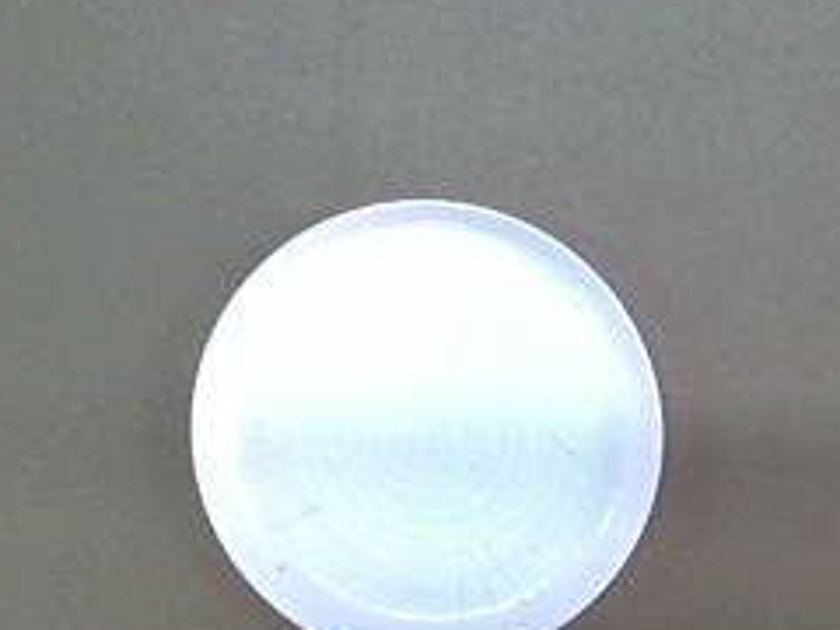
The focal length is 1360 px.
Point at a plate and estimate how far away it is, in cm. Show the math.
Position in the image: (421, 432)
Edge pixels: (190, 434), (663, 434)
Size in the image = 663 − 190 = 473 px
Actual size ≈ 18.7 cm
Distance from the camera = focal length × actual size / size in the image = 1360 × 18.7 / 473 = 53.8 cm
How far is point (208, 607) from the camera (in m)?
0.57
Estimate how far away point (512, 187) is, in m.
0.53
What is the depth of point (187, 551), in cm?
56.3
